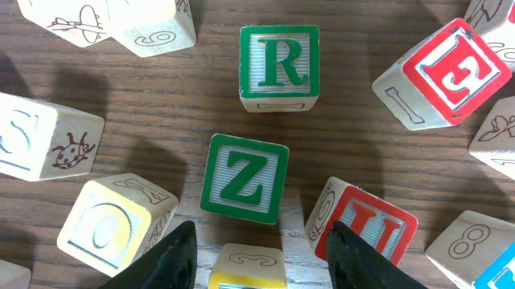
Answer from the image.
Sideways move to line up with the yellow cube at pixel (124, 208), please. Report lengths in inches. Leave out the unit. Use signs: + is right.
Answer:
-2.0
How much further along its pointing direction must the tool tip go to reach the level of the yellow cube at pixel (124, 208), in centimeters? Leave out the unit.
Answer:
0.6
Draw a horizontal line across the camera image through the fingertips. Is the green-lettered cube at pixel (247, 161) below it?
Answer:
no
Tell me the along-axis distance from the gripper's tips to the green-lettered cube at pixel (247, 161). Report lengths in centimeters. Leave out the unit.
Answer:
1.3
